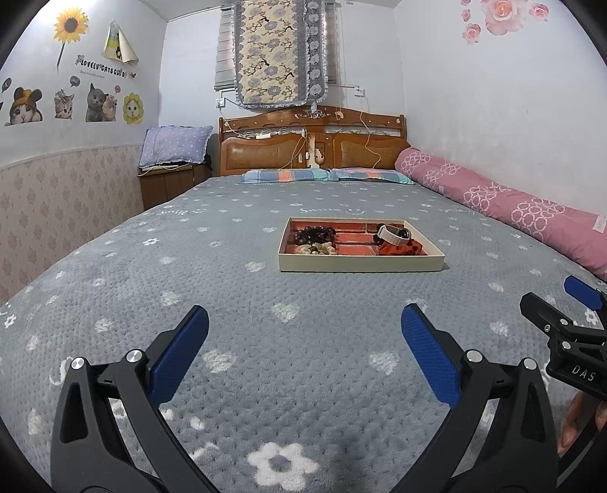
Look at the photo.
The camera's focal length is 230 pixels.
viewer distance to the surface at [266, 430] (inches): 5.9
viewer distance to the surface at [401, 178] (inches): 64.1
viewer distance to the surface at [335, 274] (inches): 16.5
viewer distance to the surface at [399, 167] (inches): 71.3
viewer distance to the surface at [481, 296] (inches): 12.6
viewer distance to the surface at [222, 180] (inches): 65.8
